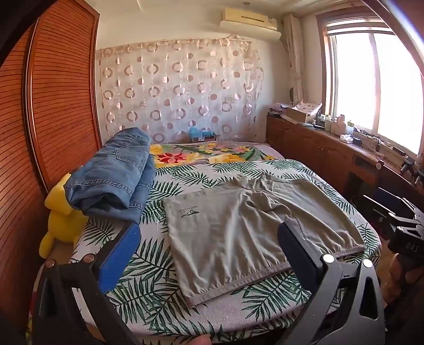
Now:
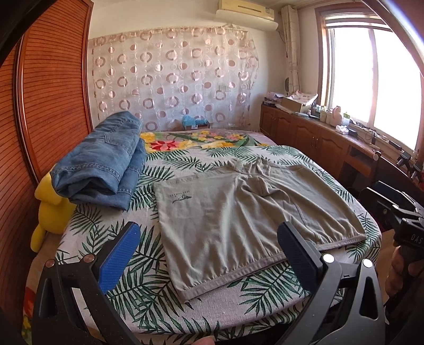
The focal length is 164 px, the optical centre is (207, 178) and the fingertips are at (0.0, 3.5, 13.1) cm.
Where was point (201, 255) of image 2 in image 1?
[208, 266]
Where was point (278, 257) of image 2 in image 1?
[278, 268]
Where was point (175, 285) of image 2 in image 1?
[183, 292]
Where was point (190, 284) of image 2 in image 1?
[197, 291]
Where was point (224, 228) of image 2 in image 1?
[228, 241]
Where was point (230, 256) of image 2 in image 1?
[233, 267]
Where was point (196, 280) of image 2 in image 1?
[202, 288]
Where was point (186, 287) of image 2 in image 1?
[193, 294]
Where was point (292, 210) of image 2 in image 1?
[293, 224]
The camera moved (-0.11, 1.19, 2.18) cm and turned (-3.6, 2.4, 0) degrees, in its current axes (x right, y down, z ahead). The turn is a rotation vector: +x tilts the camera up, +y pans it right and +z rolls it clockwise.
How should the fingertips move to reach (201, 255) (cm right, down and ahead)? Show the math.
Match in image 1: (208, 266)
Lens distortion: too large to triangulate
Depth by eye: about 19.6 cm
Right of the camera: about -0.8 cm
Down from the camera: about 10.0 cm
Offset = (right, down, depth) - fingertips = (-0.8, 10.0, 19.6) - (0.0, 3.5, 13.1) = (-0.8, 6.5, 6.5) cm
Would closing now pinch that exact spot? no
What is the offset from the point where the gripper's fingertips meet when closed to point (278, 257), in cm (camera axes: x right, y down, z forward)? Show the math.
Match in image 1: (278, 268)
Lens distortion: too large to triangulate
Depth by eye: about 18.9 cm
Right of the camera: about 9.6 cm
Down from the camera: about 10.8 cm
Offset = (right, down, depth) - fingertips = (9.6, 10.8, 18.9) - (0.0, 3.5, 13.1) = (9.6, 7.3, 5.8) cm
Would closing now pinch that exact spot? no
